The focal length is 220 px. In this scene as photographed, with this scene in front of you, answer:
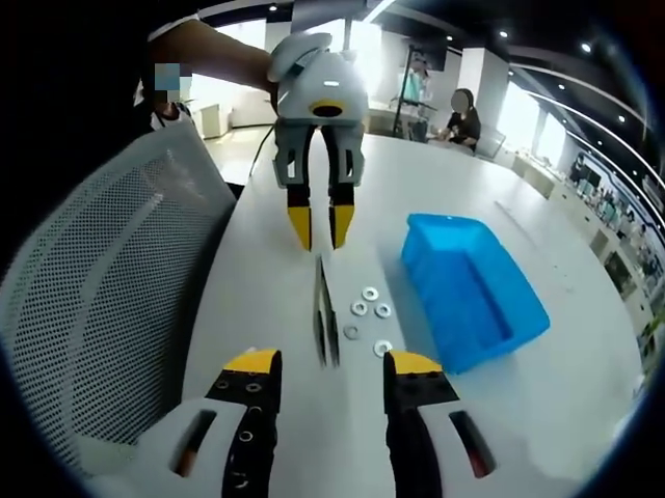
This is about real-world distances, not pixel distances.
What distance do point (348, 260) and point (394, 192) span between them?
0.677ft

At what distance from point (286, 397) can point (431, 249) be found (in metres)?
0.173

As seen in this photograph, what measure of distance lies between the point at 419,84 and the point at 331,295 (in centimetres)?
200.6

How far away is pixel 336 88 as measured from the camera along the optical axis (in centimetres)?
12.4

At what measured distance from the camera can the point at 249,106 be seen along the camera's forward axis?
10.900 feet

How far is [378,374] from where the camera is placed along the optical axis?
0.153 metres

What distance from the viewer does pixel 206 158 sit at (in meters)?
0.252

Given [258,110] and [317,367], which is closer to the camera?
[317,367]

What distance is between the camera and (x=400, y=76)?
4.688ft

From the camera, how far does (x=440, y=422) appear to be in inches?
1.86

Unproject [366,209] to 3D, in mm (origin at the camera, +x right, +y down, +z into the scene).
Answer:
(47, -68, 326)

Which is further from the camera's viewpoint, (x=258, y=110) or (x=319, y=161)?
(x=258, y=110)

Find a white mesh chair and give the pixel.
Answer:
(94, 301)

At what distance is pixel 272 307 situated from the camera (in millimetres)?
190

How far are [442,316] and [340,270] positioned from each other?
0.113 m

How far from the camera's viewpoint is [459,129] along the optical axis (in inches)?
65.55

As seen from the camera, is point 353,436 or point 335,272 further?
point 335,272

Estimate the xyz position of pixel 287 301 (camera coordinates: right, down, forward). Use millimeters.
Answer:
(-44, 44, 196)
